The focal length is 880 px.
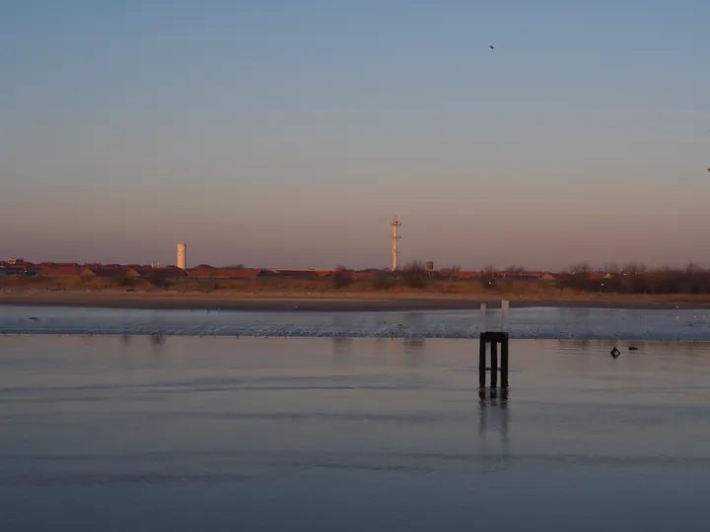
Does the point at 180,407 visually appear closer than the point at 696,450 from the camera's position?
No

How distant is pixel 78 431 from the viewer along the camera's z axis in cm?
1376

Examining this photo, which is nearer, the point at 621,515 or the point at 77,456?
the point at 621,515

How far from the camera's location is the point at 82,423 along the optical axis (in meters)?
14.4

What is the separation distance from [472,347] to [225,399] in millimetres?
13797

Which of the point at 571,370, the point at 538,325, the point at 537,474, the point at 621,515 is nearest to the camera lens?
the point at 621,515

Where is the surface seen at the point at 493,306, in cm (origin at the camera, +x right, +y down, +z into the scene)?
(1018, 301, 6469)

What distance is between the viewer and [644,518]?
948 cm

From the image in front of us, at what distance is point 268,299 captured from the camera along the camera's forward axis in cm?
7306

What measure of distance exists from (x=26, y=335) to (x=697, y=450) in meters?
26.4

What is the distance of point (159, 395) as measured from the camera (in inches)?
691

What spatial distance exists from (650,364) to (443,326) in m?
15.8

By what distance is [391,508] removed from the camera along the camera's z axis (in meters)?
9.70

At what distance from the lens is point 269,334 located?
3447 cm

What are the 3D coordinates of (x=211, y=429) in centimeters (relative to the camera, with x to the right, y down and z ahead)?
(-230, 262, 1412)

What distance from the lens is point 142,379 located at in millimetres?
19891

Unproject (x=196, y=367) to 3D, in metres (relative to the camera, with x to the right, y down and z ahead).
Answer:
(-4.04, 2.61, 22.47)

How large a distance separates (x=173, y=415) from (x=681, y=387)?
11268mm

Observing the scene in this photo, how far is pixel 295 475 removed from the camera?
11.1m

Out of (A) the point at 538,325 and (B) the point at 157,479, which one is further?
(A) the point at 538,325

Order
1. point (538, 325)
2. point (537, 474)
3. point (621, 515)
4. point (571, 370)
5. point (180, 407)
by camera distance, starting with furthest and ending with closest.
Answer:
point (538, 325), point (571, 370), point (180, 407), point (537, 474), point (621, 515)

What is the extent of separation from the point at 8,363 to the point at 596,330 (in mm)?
24706

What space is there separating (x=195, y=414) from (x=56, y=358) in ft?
34.7
